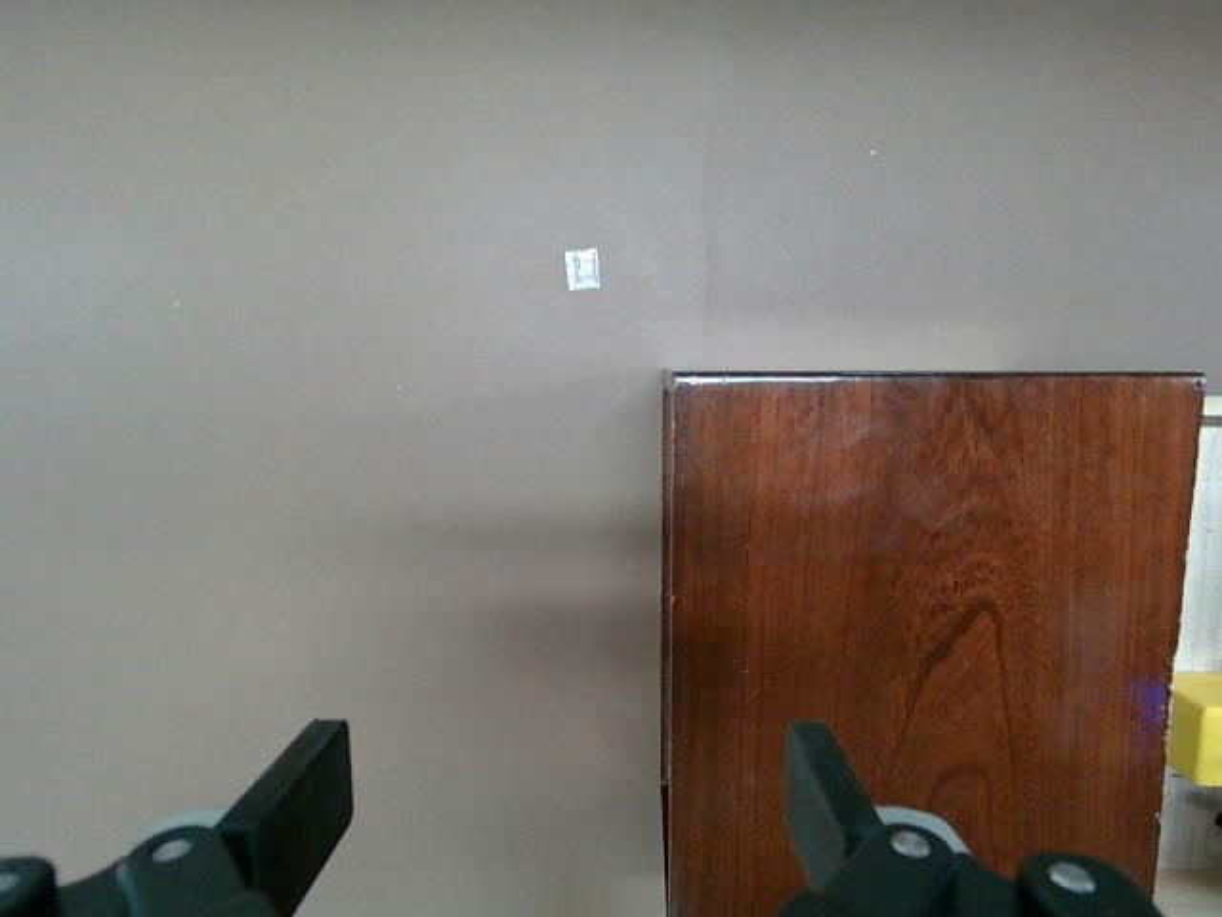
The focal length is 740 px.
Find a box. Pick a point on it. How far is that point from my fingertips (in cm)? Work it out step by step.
Where the fingertips would meet: pixel (570, 746), depth ≈ 16.4 cm
Box: pixel (917, 631), depth ≈ 37.0 cm
Ahead = object depth - fingertip depth = 37.0 - 16.4 = 20.6 cm
Right of the fingertips ≈ 16.1 cm
Down from the fingertips ≈ 2.0 cm
Straight-line distance = √(ahead² + right² + down²) = √(20.6² + 16.1² + 2.0²) = 26.2 cm
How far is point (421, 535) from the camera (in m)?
0.58
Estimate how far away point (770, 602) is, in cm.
37.0
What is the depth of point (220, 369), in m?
0.57
